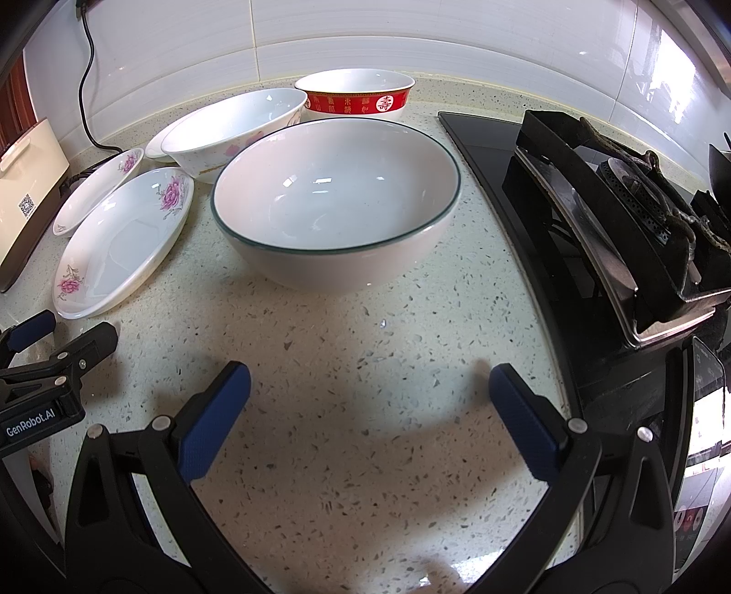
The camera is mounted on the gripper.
Straight-line distance, the surface at [254, 256] to the surface at [304, 511]: 9.6 centimetres.
In camera coordinates, the surface at [194, 103] has a depth of 26.8 centimetres.
The camera is separated from the surface at [404, 400] by 10.6 centimetres.
The camera is separated from the surface at [319, 242] by 13.4 centimetres.
Going straight from the surface at [319, 242] to the surface at [194, 103] covers 34.6 centimetres.
